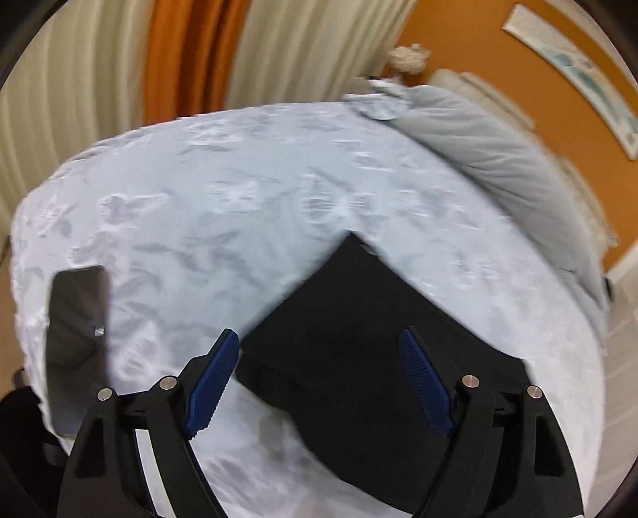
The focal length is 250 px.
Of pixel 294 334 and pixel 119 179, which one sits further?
pixel 119 179

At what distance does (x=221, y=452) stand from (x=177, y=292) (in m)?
0.136

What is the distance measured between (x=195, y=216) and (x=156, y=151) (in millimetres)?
162

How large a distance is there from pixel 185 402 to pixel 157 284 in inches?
6.33

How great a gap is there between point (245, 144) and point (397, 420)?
413 millimetres

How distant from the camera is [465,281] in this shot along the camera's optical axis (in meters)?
0.340

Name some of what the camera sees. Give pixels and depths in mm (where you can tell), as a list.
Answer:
- pants (359, 359): 199 mm
- bed (239, 199): 271 mm
- phone (76, 339)

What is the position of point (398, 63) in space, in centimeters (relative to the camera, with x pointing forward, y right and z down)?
(127.6, 57.7, -150.5)

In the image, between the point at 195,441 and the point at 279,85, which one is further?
the point at 279,85

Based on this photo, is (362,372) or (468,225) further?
(468,225)

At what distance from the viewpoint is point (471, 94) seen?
1.063m

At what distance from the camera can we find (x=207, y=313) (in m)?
0.188

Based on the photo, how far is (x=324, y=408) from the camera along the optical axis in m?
0.168

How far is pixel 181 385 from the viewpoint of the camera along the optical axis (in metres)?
0.066

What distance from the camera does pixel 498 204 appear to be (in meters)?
0.691

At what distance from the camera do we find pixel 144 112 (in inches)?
24.13

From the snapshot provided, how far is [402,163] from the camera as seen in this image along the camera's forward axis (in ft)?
1.665

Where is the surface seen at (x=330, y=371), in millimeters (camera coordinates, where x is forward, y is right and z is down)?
(186, 9, 83)
